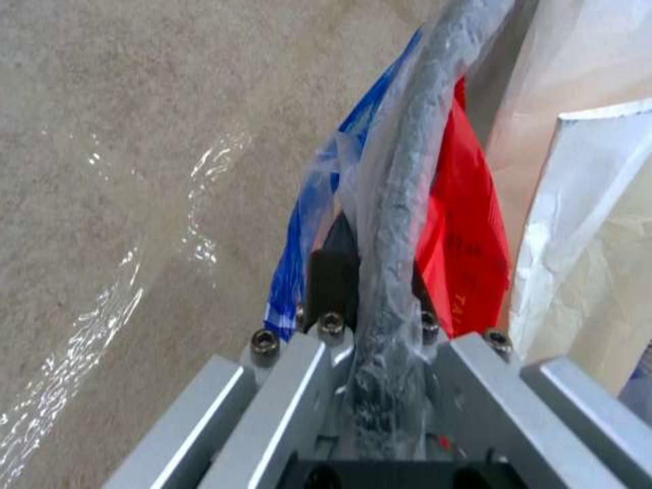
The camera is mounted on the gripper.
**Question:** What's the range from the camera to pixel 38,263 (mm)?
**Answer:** Around 370 millimetres.

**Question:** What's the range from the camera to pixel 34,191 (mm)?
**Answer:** Around 392 millimetres.

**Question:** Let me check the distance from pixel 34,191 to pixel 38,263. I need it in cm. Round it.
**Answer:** Around 7 centimetres.

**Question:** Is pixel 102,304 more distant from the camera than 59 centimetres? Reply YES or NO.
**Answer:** NO.

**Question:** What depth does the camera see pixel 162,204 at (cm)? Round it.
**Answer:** Around 44 centimetres.

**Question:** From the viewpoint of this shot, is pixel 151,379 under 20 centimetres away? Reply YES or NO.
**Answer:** NO.

